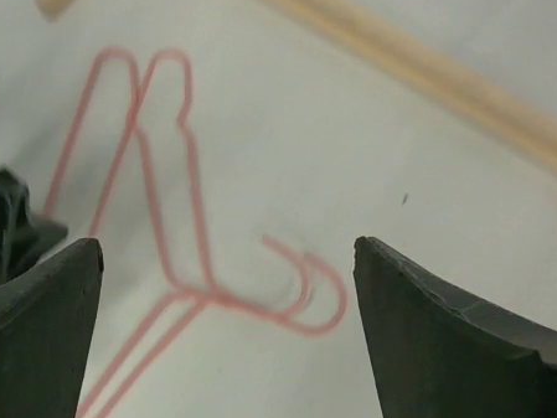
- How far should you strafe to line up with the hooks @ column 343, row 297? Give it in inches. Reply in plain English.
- With respect to the gripper tips, the lateral displacement of the hooks @ column 343, row 297 is 3.5 in right.
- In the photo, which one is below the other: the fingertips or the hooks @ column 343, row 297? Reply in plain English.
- The hooks @ column 343, row 297 appears below the fingertips in the photo.
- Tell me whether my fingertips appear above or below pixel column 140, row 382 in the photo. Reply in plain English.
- In the photo, the fingertips are above pixel column 140, row 382.
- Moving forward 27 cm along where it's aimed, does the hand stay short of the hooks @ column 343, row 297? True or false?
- False
